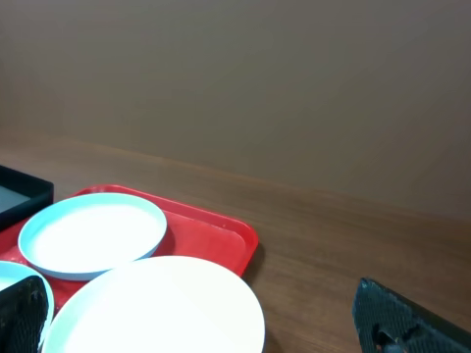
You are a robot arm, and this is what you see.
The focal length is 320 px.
> What is the remaining forward travel for the fingers to reach the white plate at pixel x=169, y=304? I need it in mm.
That'd be 167 millimetres.
> Which way is the white plate at pixel x=169, y=304, left or right of the gripper jaws?
Going by the photo, left.
> Going by the picture from the wrist, should the gripper shift up or shift down to point at the white plate at pixel x=169, y=304?
It has to go down to point at the white plate at pixel x=169, y=304.
